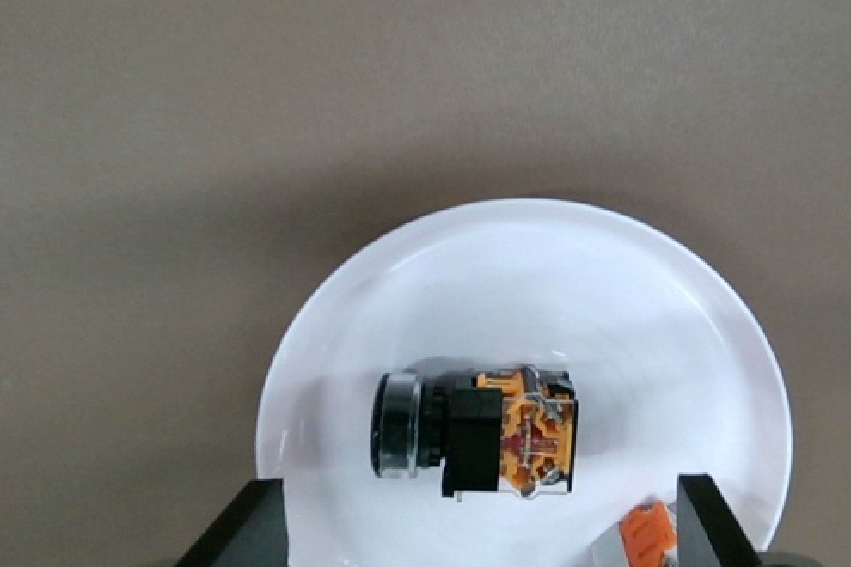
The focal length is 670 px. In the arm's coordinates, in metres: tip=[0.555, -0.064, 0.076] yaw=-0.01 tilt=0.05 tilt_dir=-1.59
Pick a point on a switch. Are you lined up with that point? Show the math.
Switch: pixel (480, 432)
Where the gripper would land: (490, 398)
Error right in the image ~ -0.003 m
Error up in the image ~ -0.009 m
Image right, in the arm's axes = (cos(yaw), sin(yaw)) = (cos(-0.01), sin(-0.01)) = (1.000, -0.010)
Image up, in the arm's axes = (-sin(yaw), cos(yaw)) = (0.010, 1.000)
Move = error right * image right + error up * image up = -0.003 * (1.000, -0.010) + (-0.009) * (0.010, 1.000) = (-0.003, -0.009) m
Target = tip + move = (0.555, -0.064) + (-0.003, -0.009) = (0.552, -0.073) m
Length of the move = sqrt((-0.003)**2 + (-0.009)**2) = 0.009 m
Lined up (within 0.02 m)? 0.009 < 0.02, so yes
